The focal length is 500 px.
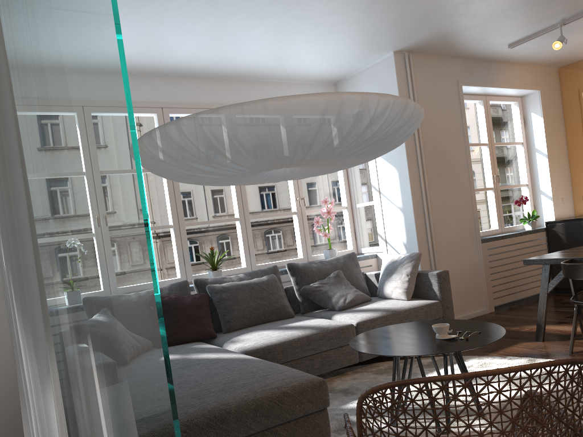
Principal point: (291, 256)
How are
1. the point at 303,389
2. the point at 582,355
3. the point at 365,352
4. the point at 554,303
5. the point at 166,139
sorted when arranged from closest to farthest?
the point at 166,139
the point at 303,389
the point at 365,352
the point at 582,355
the point at 554,303

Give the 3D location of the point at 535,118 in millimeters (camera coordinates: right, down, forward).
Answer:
(3038, -1723, 6269)

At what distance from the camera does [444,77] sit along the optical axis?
5310 millimetres

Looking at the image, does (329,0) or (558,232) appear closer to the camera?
(329,0)

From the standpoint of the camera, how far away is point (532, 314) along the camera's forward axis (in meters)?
5.13

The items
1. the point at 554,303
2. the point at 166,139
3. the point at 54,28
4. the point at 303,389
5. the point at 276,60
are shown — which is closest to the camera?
the point at 54,28

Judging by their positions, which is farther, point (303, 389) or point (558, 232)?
point (558, 232)

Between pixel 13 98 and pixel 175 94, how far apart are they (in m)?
3.18

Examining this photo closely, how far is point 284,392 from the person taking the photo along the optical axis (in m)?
2.38

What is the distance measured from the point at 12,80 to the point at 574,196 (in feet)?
21.2

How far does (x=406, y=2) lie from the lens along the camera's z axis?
3876 millimetres

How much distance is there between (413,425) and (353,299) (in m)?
1.74

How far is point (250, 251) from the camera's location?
5.10 meters

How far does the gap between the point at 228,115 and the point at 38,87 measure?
65 cm

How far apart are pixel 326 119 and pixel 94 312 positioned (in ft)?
3.86

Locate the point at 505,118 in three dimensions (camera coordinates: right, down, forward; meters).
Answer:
(21.01, -13.54, 49.48)

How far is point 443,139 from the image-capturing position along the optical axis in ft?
17.3

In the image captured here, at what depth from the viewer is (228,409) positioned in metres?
2.24

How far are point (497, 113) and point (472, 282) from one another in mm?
49670

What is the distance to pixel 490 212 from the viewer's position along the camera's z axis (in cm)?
2640

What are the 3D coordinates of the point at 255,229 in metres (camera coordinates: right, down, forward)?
(-3.89, -2.94, 54.22)

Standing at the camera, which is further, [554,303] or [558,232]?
[558,232]

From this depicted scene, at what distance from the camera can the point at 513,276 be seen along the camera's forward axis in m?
5.77
